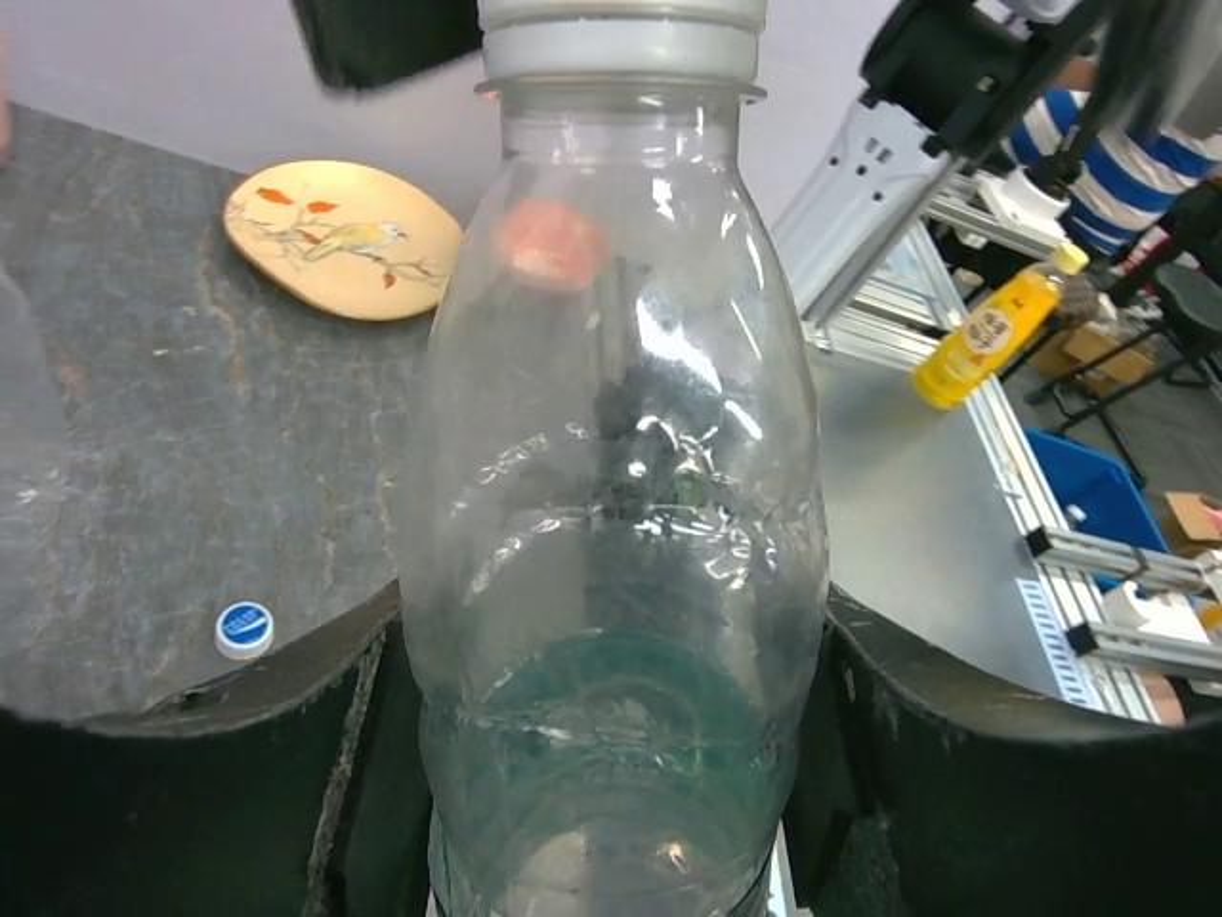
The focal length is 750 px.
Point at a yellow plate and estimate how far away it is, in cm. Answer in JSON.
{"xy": [354, 239], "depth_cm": 66.4}
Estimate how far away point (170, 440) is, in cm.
49.4
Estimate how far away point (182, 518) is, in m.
0.467
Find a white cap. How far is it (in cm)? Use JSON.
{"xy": [684, 39], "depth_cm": 7.4}
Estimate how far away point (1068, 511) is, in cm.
174.3
